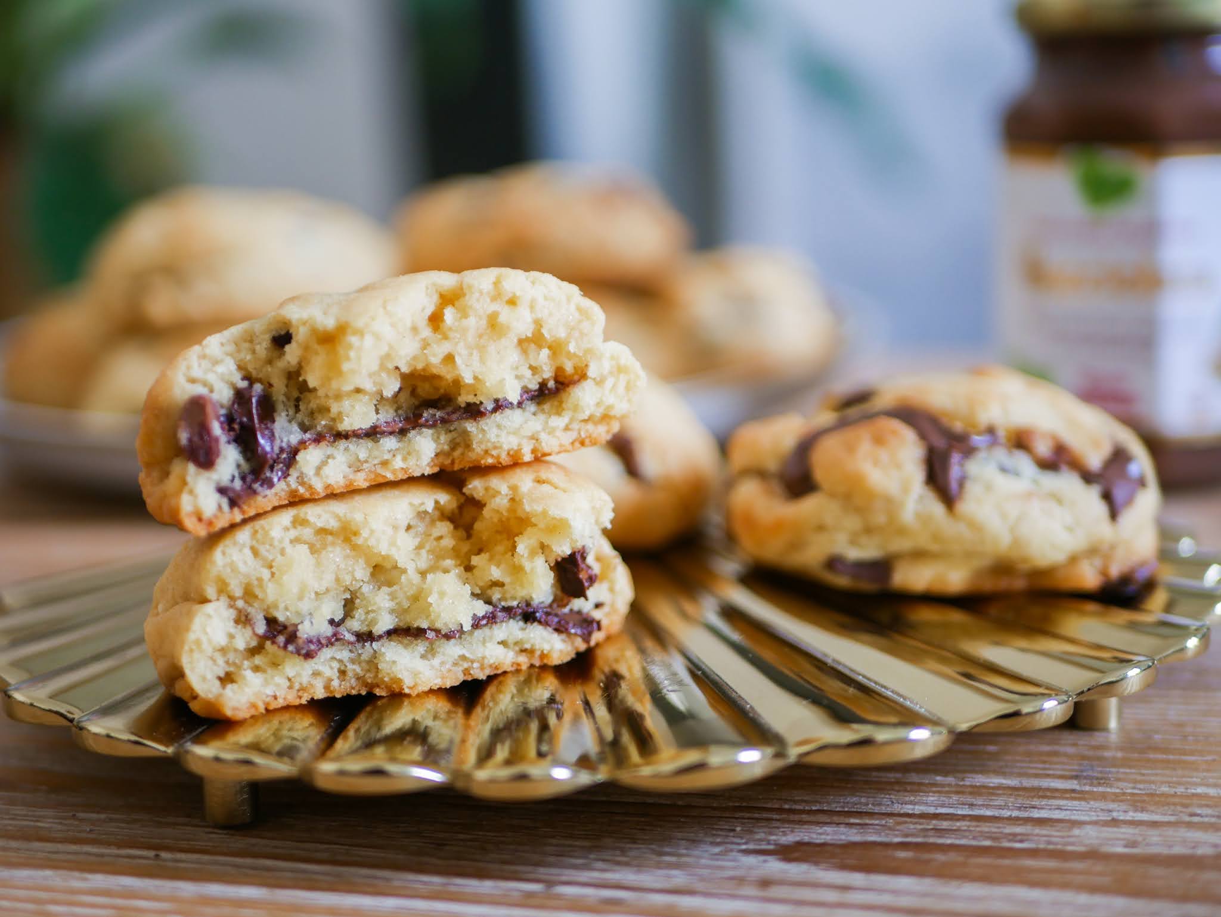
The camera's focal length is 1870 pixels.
**Now determine: the halved cookie at x=378, y=393 or the blurred cookie in background at x=230, y=256, which is farther from the camera?**
the blurred cookie in background

**Now determine: the spot at x=772, y=568 or the spot at x=1127, y=665, which is farther from the camera?**
the spot at x=772, y=568

**How far back from the lens is the spot at x=1009, y=511?**
~314 mm

**What distance is the spot at x=495, y=534 from the camera at?**
~302 mm

**In the actual world, the halved cookie at x=378, y=393 is how far from the blurred cookie in background at x=230, y=256?**
~176 mm

